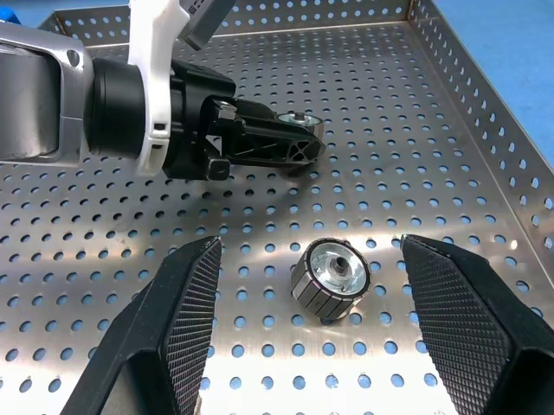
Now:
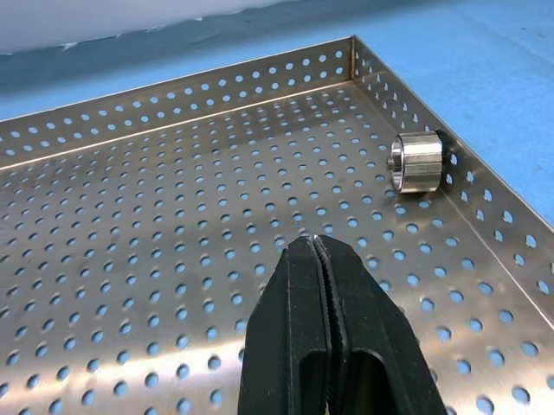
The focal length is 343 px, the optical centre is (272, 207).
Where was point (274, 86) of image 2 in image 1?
[343, 11]
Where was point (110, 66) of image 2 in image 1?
out of view
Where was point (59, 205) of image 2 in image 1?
hidden
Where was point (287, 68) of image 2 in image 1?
[357, 1]
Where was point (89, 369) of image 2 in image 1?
hidden
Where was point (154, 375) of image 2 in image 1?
hidden
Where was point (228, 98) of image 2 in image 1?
[307, 15]
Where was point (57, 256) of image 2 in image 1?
hidden
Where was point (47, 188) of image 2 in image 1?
hidden
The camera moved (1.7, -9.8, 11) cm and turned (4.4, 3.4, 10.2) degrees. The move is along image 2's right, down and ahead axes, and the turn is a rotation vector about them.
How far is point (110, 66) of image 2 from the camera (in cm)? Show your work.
Match in image 1: out of view, so can't triangulate
Depth by eye ~ 43.8 cm
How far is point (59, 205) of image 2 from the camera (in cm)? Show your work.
Match in image 1: hidden, so can't triangulate
Depth by eye ~ 26.3 cm
